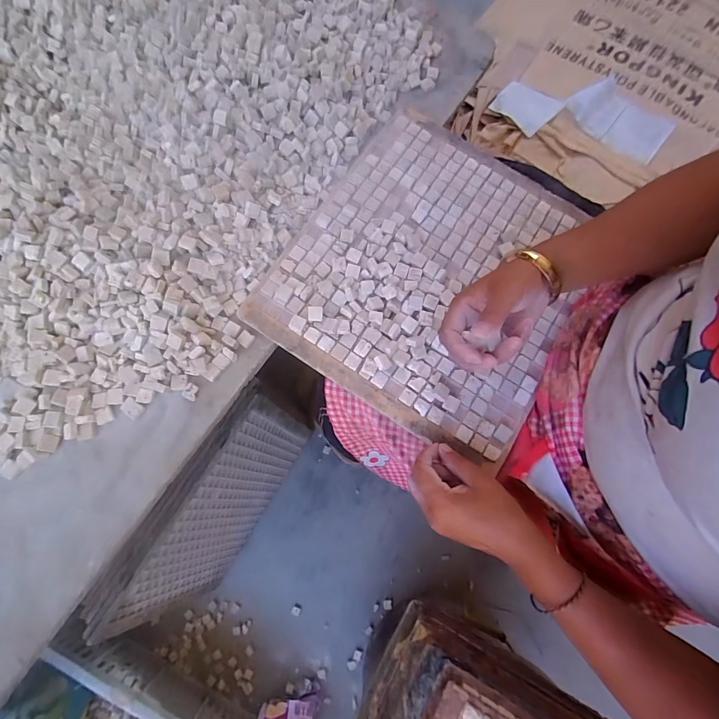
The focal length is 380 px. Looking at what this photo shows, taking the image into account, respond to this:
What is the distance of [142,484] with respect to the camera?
0.373 metres

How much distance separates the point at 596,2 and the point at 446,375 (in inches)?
63.30

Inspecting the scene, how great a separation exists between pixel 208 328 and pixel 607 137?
123.7 centimetres

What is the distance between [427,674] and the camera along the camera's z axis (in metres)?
0.361

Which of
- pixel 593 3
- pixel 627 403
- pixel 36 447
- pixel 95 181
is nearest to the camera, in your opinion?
pixel 627 403

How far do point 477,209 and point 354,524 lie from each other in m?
0.658

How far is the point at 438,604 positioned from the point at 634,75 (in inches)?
60.18

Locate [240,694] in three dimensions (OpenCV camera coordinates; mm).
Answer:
(-233, 652, 745)

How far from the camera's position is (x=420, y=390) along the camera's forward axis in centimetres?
40.4

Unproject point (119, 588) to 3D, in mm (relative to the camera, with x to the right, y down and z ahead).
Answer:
(-310, 296, 494)

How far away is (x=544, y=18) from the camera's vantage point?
1262 mm

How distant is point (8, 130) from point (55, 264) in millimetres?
203

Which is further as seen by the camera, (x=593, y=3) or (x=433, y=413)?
(x=593, y=3)

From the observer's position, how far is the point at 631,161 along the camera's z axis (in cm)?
105.4

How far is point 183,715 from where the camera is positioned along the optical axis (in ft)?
2.164

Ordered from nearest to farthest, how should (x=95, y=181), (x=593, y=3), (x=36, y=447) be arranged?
(x=36, y=447)
(x=95, y=181)
(x=593, y=3)

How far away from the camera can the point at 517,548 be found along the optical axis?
1.051 ft

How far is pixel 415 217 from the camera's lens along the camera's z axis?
17.82 inches

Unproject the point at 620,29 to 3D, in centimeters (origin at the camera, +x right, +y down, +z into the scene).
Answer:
(81.7, -103.2, 119.6)

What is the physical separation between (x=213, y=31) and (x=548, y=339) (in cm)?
55.5

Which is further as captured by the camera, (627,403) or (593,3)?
(593,3)

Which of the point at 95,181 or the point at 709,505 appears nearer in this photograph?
the point at 709,505

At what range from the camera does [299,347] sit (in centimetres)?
41.2
